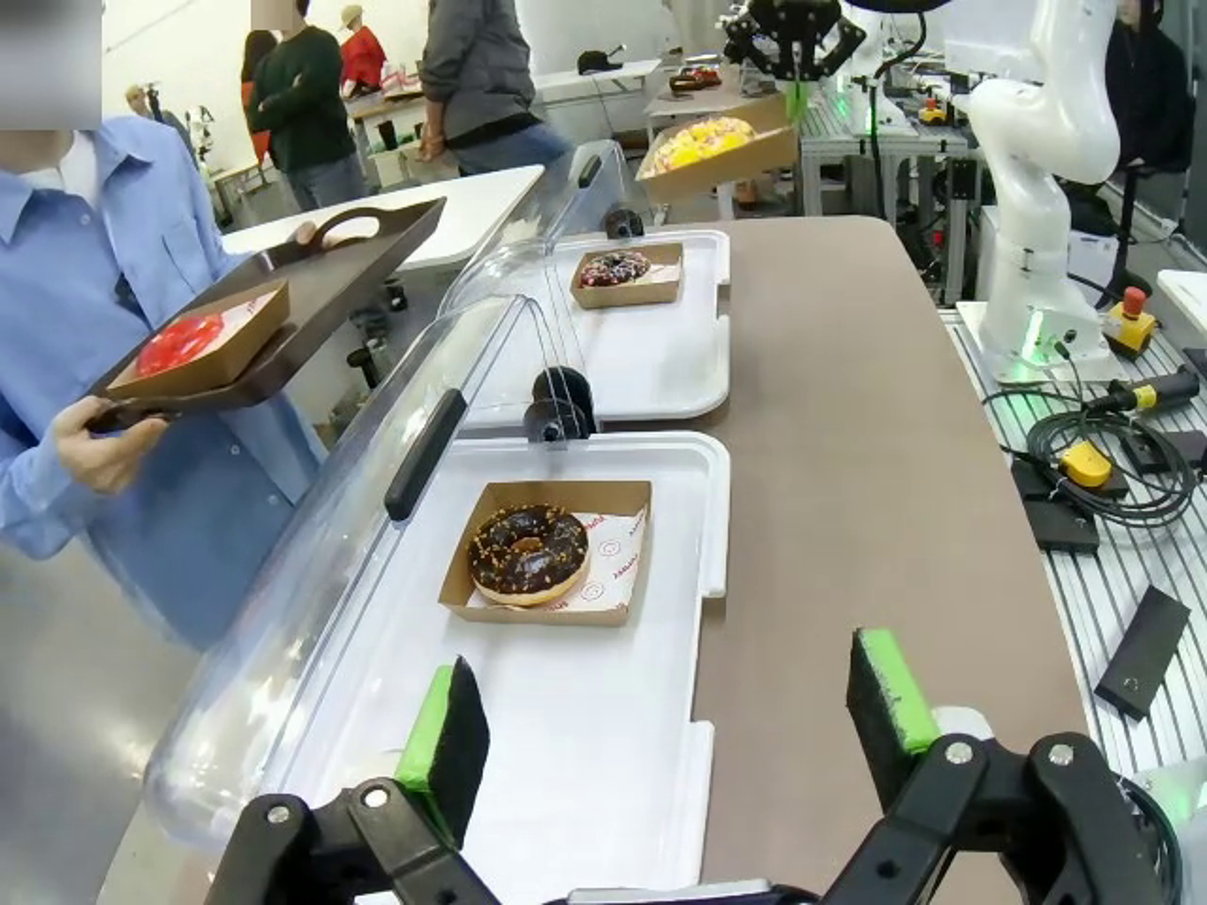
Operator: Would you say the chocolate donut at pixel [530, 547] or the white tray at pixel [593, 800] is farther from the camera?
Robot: chocolate donut
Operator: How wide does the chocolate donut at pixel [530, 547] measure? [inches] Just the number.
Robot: 3.5
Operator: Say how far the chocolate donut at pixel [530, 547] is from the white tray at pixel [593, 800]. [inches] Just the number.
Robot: 8.0
